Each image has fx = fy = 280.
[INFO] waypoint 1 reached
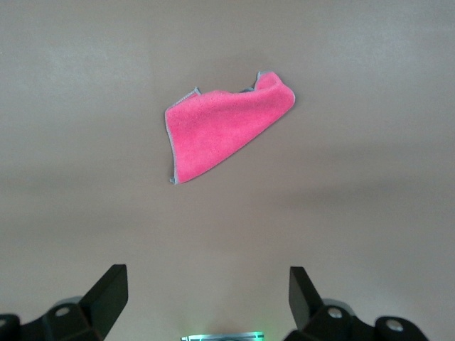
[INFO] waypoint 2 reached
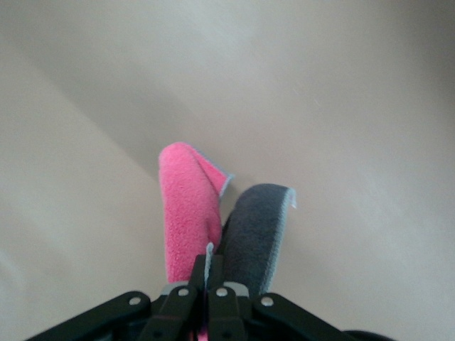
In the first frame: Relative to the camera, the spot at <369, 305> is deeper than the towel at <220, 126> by 108 millimeters.
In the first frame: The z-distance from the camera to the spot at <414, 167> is 542 millimeters.
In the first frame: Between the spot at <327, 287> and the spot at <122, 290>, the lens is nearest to the spot at <122, 290>.
